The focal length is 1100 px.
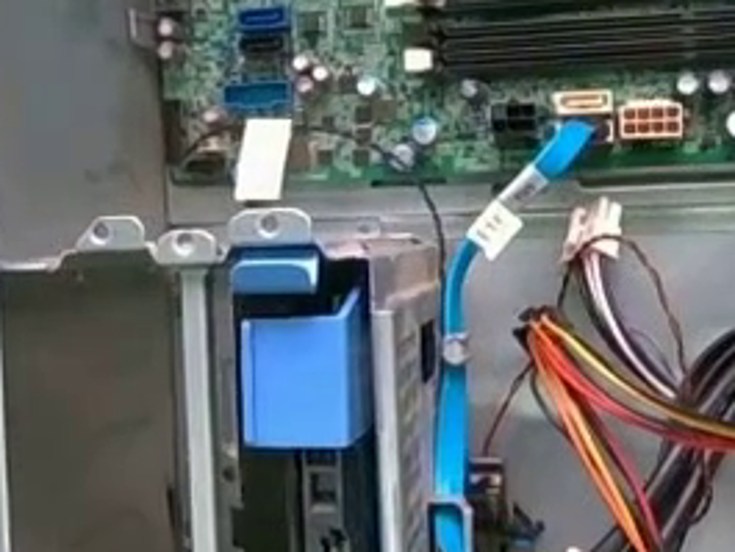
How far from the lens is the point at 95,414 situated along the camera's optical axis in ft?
1.073

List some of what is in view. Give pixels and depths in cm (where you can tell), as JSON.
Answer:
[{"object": "disk", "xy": [325, 528], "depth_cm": 22.9}, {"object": "blue ribbon cable", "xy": [456, 386]}]

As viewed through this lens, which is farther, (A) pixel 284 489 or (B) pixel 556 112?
(B) pixel 556 112

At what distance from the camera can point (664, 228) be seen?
0.353m

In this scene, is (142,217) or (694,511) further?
(142,217)

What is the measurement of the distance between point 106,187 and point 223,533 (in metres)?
0.139

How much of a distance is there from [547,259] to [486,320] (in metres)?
0.028

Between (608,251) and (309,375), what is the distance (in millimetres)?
151

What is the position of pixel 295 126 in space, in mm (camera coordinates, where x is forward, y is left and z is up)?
(363, 24, 50)

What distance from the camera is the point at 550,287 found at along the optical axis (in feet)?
1.178

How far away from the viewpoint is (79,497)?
1.020ft

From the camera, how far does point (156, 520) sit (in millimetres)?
364

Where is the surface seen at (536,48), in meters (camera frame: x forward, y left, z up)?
(0.343, -0.054, 0.072)

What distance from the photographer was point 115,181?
344 mm

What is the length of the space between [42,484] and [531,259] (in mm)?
166

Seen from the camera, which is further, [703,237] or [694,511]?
[703,237]

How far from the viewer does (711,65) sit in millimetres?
337

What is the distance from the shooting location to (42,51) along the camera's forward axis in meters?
0.301
